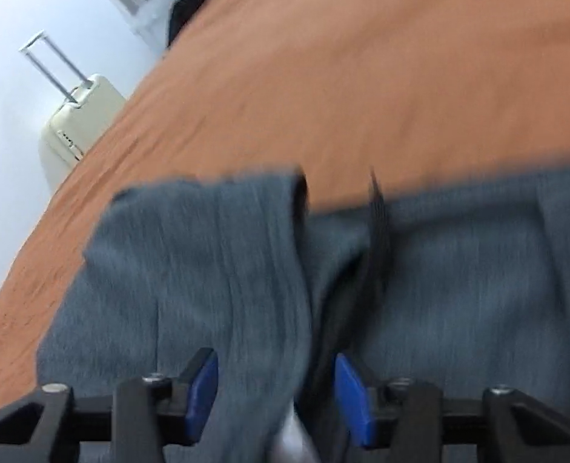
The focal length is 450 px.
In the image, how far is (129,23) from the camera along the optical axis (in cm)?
255.7

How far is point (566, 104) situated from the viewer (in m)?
0.247

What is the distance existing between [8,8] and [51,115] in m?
0.657

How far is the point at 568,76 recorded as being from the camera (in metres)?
0.261

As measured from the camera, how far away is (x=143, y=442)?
68mm

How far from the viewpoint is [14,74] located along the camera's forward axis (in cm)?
177.4

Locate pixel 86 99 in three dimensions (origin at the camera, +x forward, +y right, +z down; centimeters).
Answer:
(188.5, -91.8, -62.2)

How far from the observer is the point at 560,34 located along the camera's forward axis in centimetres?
29.4

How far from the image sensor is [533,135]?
24.8 centimetres

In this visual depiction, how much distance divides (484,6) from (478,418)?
427mm

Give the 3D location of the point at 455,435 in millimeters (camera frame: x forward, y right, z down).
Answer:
(83, 36, 43)

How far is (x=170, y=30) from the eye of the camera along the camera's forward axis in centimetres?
267.3

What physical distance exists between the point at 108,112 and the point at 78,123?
195mm

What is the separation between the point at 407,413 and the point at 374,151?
0.268 m

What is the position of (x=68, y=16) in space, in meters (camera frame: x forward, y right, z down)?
(2.106, -1.214, -1.217)

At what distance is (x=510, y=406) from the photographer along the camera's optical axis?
0.254 ft
